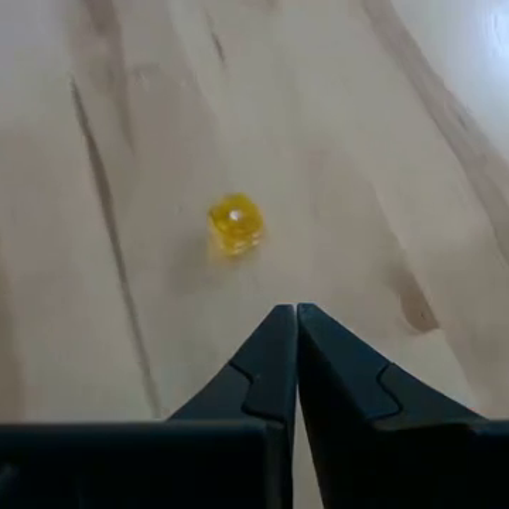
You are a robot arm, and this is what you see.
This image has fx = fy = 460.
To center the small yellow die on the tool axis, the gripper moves 0.02 m left and 0.02 m up.
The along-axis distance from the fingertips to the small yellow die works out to 0.03 m.
